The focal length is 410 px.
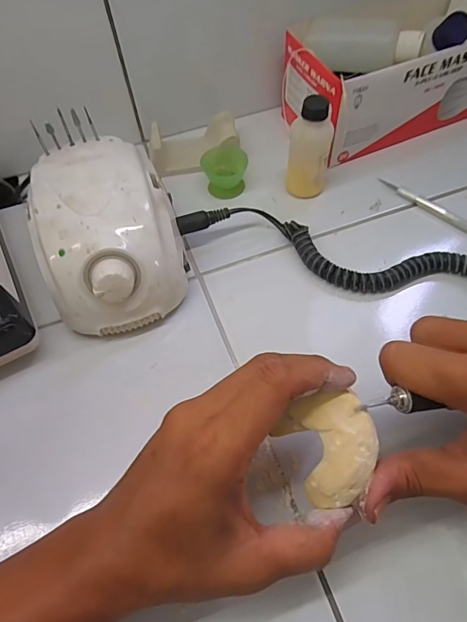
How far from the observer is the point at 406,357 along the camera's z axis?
0.703ft

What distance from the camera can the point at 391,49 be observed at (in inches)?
14.24

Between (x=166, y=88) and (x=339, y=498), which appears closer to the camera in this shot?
(x=339, y=498)

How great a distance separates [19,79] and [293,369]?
0.399 m

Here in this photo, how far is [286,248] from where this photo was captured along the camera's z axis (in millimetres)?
357

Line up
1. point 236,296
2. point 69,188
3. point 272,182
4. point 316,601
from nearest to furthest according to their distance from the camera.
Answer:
1. point 316,601
2. point 69,188
3. point 236,296
4. point 272,182

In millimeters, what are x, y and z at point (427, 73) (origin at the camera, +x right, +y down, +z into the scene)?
(171, -209, 362)

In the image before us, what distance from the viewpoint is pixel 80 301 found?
0.945 ft

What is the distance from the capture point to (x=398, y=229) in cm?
36.7

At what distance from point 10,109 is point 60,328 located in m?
0.237

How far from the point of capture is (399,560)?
0.237 meters

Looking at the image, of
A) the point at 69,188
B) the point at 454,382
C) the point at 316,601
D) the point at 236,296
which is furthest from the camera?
the point at 236,296

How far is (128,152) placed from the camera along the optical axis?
0.321 meters

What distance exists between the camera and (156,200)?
1.014ft

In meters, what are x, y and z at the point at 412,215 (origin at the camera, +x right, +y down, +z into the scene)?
(0.162, -0.086, 0.371)

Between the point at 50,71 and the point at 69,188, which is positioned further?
the point at 50,71

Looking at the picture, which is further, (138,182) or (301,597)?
(138,182)

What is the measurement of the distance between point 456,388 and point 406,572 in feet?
0.386

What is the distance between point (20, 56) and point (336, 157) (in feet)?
1.045

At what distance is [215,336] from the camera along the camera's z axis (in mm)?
320

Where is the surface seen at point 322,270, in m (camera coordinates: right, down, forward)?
(0.072, -0.033, 0.333)

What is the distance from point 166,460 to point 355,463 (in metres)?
0.096

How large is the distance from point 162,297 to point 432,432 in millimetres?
208
